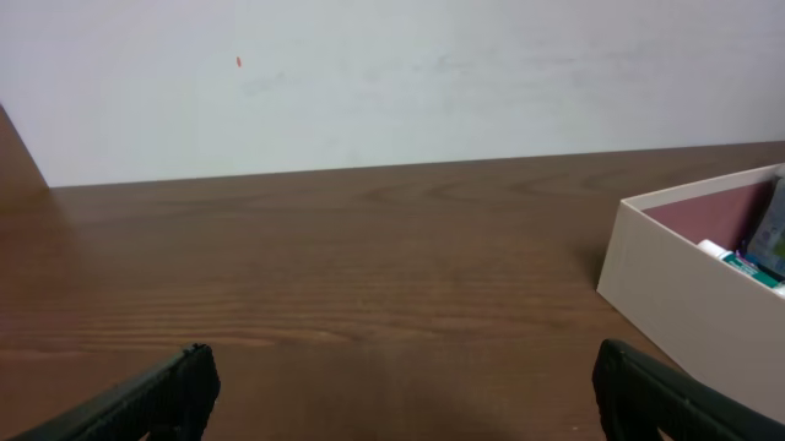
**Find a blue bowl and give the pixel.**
not in this picture

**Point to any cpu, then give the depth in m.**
not in this picture

